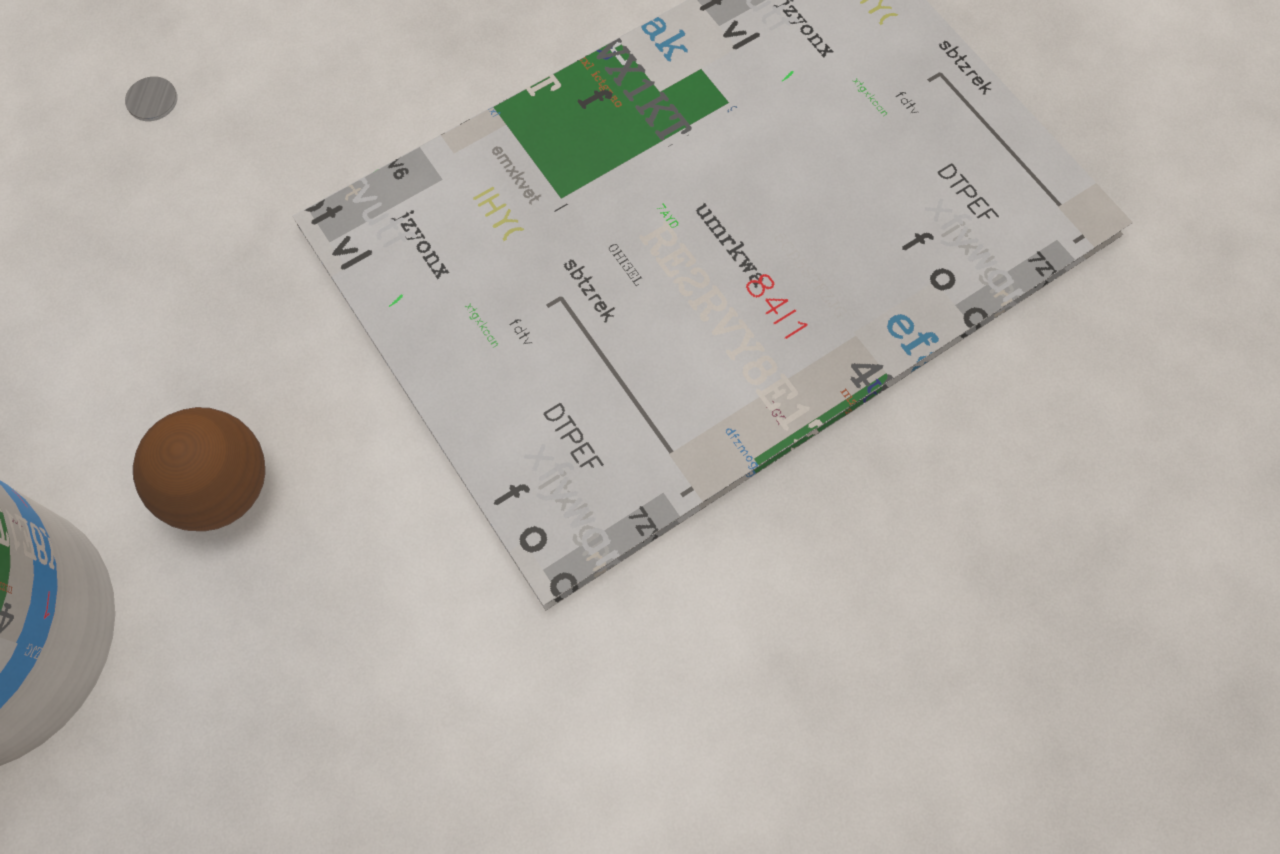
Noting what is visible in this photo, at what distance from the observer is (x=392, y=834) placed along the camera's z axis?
35.3 centimetres

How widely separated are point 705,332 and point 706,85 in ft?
0.334

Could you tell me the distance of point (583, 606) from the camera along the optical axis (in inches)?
14.87

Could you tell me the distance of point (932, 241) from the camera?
1.356 feet

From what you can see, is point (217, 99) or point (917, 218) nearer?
point (917, 218)

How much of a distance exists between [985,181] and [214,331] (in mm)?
282

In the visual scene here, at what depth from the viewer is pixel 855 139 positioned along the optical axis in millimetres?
428

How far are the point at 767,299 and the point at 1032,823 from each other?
18.8 centimetres

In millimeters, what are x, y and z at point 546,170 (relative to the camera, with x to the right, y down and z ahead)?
(-34, -93, 424)

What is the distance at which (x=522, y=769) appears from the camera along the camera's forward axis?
1.181 feet

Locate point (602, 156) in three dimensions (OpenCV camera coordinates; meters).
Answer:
(-0.014, -0.099, 0.426)

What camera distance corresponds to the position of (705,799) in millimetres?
357

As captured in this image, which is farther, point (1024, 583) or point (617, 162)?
point (617, 162)

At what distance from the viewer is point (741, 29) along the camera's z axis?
0.445 meters

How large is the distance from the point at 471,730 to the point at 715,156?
0.219 metres

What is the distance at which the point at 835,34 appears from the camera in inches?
17.50

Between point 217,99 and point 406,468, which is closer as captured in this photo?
point 406,468
